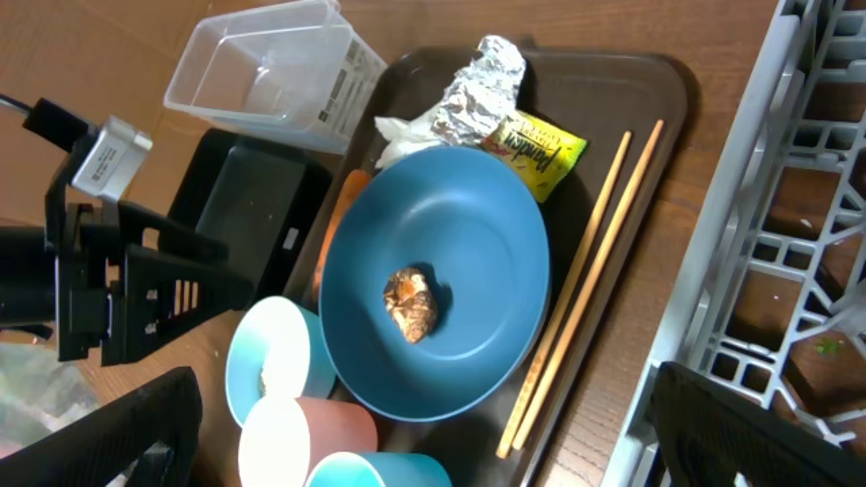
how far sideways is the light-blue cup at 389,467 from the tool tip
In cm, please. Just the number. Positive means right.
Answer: -2.5
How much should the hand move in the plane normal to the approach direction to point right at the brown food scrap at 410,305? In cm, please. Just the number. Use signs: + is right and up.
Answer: -1.6, -11.7
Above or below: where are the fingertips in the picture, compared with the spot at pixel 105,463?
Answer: above
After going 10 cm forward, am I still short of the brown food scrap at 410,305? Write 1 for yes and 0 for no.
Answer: 1
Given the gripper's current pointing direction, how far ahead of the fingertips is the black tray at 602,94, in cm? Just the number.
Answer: 27.3
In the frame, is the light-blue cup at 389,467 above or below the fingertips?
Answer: below
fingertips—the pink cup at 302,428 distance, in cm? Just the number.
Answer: 24.8
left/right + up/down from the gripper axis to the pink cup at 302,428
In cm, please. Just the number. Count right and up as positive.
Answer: -8.9, -17.5
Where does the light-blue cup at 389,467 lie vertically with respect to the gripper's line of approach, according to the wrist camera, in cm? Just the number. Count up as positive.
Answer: -17.0
